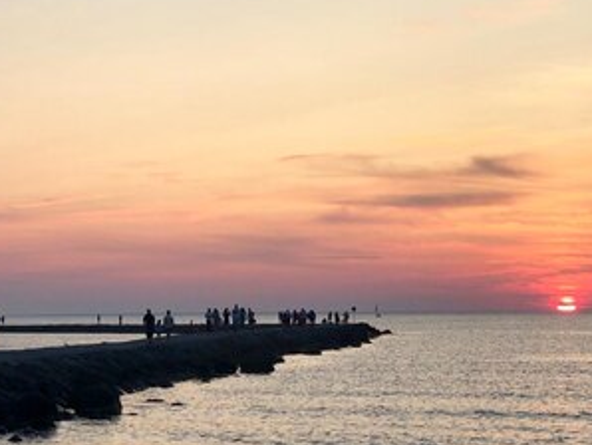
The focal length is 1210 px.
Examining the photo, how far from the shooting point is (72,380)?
51316 millimetres

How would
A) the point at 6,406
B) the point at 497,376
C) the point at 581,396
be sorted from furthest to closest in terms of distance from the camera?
1. the point at 497,376
2. the point at 581,396
3. the point at 6,406

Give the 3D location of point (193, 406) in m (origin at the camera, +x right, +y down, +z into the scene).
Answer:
(-4.35, 7.83, 51.06)

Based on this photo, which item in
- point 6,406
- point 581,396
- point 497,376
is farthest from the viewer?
point 497,376

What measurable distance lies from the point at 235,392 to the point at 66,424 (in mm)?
17811

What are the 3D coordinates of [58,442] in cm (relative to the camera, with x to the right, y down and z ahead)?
(-740, 685, 3723)

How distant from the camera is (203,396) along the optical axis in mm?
56905

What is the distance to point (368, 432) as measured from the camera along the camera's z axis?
41432mm

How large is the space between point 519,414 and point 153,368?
22101 mm

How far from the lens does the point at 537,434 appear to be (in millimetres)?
42446

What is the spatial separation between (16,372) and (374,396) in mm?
18425

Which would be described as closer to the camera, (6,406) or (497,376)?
(6,406)

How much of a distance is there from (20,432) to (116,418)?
571cm

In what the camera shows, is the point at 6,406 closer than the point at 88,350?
Yes

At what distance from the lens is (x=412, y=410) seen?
5065 cm

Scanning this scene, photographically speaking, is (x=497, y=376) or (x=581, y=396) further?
(x=497, y=376)

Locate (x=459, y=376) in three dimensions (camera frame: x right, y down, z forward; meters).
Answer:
(10.60, 10.00, 78.48)

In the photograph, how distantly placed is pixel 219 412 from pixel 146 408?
3.40 meters

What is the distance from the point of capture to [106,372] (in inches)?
2267

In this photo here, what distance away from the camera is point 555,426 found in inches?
1795

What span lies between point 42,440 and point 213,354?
127ft

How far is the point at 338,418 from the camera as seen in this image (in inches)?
1827

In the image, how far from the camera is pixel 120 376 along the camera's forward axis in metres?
58.7
